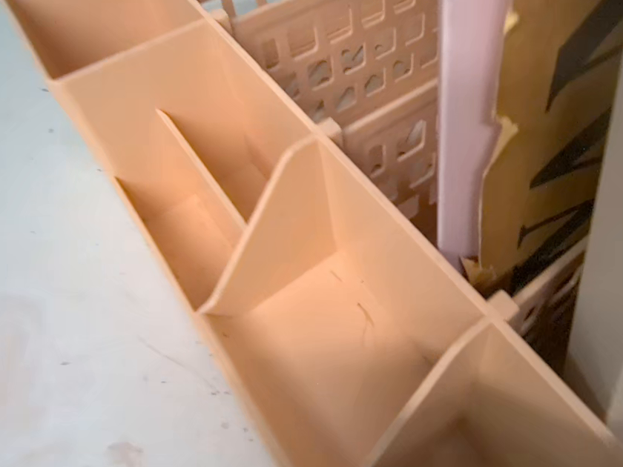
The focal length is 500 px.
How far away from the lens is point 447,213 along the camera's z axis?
0.429 ft

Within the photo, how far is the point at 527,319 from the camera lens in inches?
5.39

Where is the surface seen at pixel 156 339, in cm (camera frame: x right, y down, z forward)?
(-6.6, 4.3, 23.6)

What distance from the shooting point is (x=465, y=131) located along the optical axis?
0.361ft

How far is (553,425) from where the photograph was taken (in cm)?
12.0

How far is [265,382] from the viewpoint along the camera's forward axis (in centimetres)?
18.4

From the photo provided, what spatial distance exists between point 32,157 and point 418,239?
0.854ft

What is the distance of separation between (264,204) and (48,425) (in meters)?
0.13

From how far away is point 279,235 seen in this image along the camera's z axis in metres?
0.18

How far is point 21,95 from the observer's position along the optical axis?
347 mm

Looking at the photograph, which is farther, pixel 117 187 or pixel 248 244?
pixel 117 187

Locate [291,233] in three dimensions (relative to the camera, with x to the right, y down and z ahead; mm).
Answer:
(-5, 0, 188)

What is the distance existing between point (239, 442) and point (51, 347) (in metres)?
0.10

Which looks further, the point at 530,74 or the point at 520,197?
the point at 520,197

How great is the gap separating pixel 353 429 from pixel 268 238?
69 mm

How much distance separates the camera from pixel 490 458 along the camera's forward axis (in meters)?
0.17

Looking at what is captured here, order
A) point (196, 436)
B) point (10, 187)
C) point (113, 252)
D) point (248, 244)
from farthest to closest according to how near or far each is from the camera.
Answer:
point (10, 187) → point (113, 252) → point (196, 436) → point (248, 244)

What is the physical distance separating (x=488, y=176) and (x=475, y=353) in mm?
45

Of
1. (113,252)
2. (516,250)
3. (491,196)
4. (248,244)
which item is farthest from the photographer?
(113,252)

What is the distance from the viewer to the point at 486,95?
4.02 inches

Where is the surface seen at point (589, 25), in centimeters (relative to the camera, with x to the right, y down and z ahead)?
(6.2, -4.3, 10.2)
